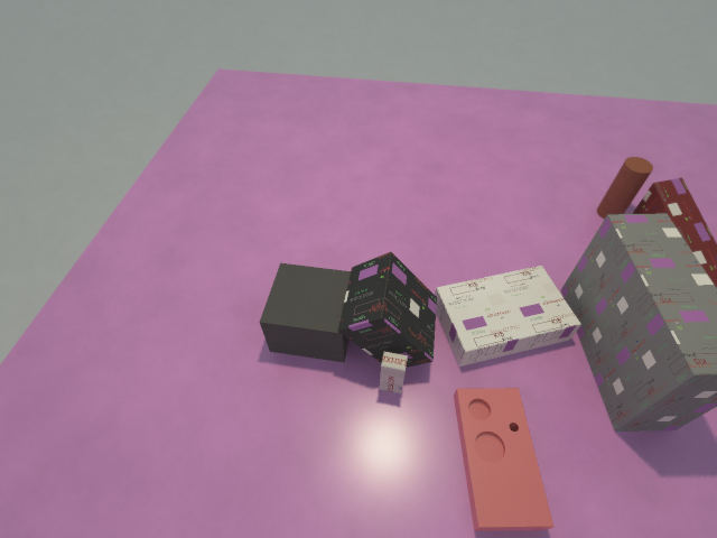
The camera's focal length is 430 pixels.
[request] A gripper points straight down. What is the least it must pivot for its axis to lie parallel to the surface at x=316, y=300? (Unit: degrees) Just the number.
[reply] 90
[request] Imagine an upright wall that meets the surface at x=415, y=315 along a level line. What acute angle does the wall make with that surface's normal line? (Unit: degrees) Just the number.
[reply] 51
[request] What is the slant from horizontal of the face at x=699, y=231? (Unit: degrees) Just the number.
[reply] 20
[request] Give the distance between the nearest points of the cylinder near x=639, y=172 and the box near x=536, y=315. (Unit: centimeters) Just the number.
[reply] 15.1
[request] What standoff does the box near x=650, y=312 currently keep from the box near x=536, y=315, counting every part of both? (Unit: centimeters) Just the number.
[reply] 1.0
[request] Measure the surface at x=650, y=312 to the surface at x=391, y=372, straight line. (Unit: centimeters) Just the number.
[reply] 20.7
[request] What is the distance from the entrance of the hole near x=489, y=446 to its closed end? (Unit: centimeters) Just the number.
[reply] 0.5
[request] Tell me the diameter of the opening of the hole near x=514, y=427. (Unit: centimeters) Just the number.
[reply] 0.8
